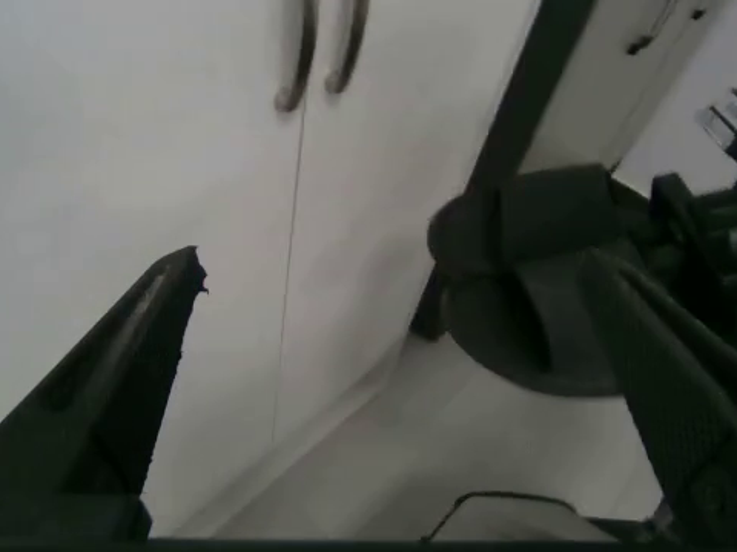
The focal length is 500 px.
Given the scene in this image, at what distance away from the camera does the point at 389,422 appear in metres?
0.869

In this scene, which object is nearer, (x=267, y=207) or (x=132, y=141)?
(x=132, y=141)

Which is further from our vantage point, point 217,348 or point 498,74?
point 498,74

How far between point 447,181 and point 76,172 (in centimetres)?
29.7

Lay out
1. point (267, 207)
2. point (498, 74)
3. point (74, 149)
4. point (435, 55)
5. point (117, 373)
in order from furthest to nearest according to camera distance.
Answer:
1. point (498, 74)
2. point (435, 55)
3. point (267, 207)
4. point (74, 149)
5. point (117, 373)

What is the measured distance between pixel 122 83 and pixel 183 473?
23.3cm

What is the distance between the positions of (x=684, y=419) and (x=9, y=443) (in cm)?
10.9

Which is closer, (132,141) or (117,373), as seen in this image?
(117,373)

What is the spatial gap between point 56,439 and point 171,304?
41 millimetres

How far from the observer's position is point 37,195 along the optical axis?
16.0 centimetres

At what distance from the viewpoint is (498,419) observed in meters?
0.930

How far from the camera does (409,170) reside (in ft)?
1.147

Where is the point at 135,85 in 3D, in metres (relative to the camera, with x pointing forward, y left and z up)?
(0.172, 0.082, 0.067)

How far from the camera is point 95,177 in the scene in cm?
17.4

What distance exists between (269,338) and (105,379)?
22.7 centimetres

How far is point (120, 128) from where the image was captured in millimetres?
174

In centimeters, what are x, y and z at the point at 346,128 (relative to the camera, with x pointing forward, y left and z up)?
(27.6, 1.3, 8.2)

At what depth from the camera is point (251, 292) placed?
0.274 metres

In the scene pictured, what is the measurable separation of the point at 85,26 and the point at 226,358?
7.11 inches

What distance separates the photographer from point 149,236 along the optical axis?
0.204 meters

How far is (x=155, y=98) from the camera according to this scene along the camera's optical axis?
180 millimetres

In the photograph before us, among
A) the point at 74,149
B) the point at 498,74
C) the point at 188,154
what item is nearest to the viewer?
the point at 74,149

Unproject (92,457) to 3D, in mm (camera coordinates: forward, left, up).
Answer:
(74, 42, -28)
